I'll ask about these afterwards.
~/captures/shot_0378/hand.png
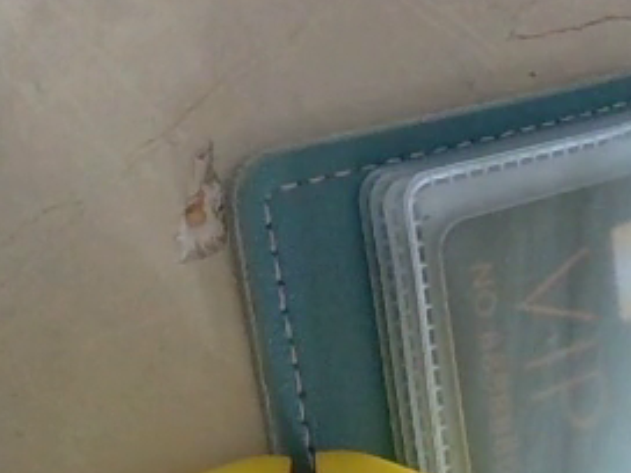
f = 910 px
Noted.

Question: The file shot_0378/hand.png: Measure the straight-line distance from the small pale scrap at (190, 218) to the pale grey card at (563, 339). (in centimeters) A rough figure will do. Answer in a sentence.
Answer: The small pale scrap at (190, 218) and the pale grey card at (563, 339) sit about 4 centimetres from each other.

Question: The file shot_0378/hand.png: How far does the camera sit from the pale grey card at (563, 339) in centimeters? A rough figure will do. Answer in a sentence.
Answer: The camera depth at the pale grey card at (563, 339) is 10 centimetres.

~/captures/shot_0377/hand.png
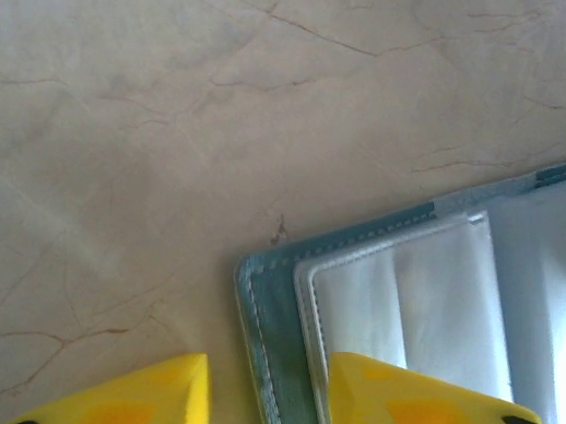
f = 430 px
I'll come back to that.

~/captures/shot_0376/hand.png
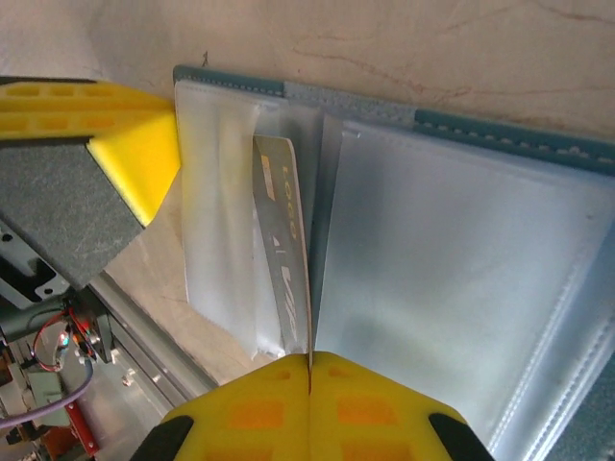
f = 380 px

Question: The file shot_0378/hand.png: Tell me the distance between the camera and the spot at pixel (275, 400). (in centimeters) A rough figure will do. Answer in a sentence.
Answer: In camera coordinates, the spot at pixel (275, 400) has a depth of 9 centimetres.

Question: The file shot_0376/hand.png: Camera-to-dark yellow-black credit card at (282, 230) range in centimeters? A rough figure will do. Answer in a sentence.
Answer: Looking through the camera, the dark yellow-black credit card at (282, 230) is about 11 centimetres away.

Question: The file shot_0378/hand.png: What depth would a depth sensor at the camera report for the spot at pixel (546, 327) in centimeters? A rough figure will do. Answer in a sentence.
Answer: From the look of it, the spot at pixel (546, 327) is 10 centimetres from the camera.

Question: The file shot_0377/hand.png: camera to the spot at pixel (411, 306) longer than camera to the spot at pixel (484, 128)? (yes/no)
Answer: no

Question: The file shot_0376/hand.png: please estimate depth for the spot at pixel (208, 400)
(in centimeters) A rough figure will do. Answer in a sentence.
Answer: The spot at pixel (208, 400) is at a depth of 7 centimetres.

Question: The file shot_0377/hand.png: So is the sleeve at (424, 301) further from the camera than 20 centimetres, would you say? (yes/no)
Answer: no

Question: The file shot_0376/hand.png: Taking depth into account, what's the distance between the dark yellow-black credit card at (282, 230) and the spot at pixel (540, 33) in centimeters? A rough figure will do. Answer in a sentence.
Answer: The distance of the dark yellow-black credit card at (282, 230) from the spot at pixel (540, 33) is about 7 centimetres.

